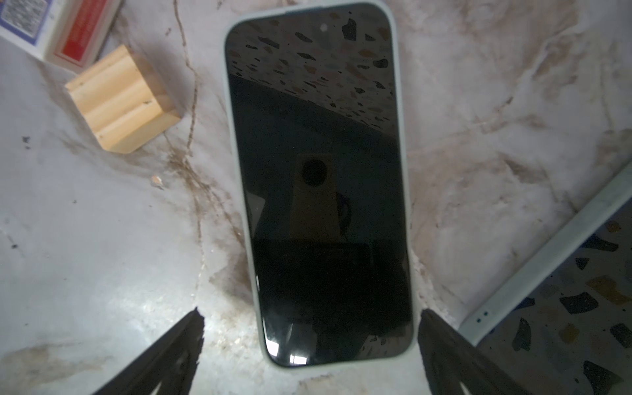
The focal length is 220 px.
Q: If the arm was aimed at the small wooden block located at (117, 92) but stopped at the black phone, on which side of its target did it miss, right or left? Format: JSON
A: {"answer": "right"}
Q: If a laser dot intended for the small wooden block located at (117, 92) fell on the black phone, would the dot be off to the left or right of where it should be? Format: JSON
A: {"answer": "right"}
